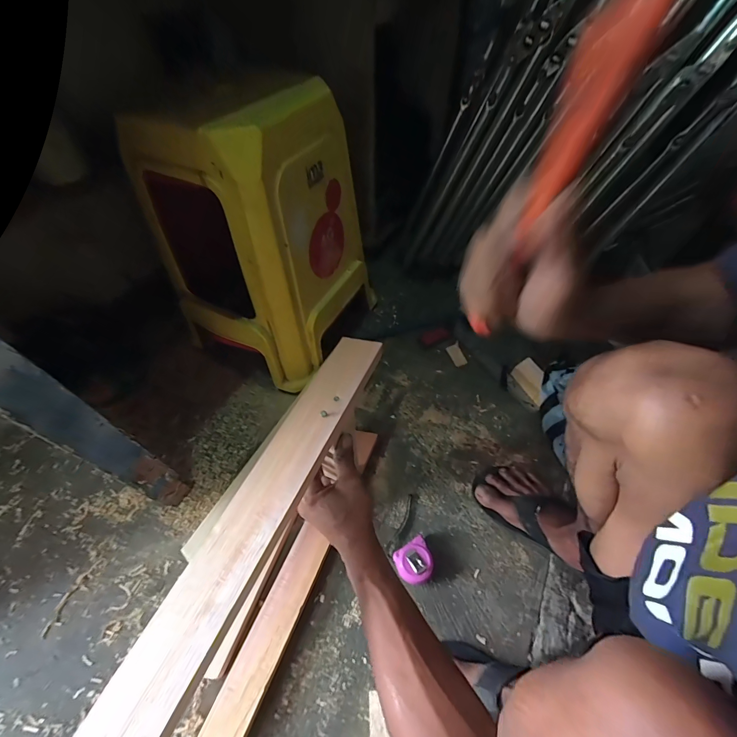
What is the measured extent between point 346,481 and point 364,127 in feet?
2.48

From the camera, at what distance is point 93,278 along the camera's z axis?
0.73 meters

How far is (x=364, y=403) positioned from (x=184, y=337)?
1.532ft

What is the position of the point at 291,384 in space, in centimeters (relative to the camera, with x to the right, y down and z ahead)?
(-16.5, 3.3, 73.0)

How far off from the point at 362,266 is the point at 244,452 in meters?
0.47

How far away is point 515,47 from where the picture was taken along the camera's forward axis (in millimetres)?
544

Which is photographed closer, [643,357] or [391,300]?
[643,357]

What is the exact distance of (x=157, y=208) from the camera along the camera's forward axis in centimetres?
56.3

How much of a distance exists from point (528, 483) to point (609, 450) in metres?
0.36

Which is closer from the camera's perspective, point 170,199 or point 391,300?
point 170,199

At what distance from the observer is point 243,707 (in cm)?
43.4

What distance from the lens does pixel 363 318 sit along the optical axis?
2.841ft

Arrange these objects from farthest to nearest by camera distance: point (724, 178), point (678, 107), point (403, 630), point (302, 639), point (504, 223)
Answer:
point (724, 178) > point (678, 107) > point (302, 639) > point (403, 630) > point (504, 223)

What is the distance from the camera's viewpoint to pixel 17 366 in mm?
331

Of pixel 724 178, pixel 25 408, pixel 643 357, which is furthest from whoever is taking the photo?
pixel 724 178

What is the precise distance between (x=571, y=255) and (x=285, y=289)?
1.522ft

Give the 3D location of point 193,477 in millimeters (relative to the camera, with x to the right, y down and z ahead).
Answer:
(-326, 203, 637)

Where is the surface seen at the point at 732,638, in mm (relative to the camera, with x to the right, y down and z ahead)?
(187, 139, 175)

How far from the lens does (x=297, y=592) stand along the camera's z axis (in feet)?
1.69

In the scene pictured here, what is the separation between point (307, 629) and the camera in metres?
0.51

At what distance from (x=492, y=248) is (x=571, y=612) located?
1.920 feet

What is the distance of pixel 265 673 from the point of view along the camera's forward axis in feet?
1.50

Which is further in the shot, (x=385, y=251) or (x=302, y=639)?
(x=385, y=251)
